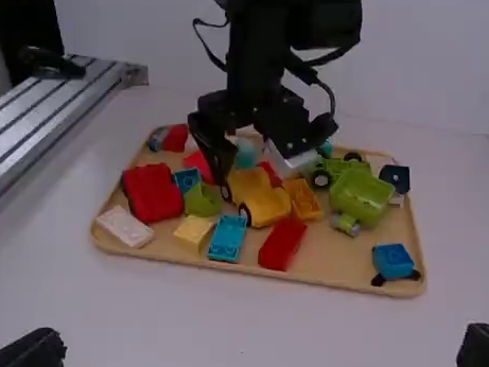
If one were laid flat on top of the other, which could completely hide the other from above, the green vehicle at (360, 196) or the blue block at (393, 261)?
the green vehicle

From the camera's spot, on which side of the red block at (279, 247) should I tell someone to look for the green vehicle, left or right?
right

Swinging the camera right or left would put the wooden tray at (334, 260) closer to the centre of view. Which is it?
right

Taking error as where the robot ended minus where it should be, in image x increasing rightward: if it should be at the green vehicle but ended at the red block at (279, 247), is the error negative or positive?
negative

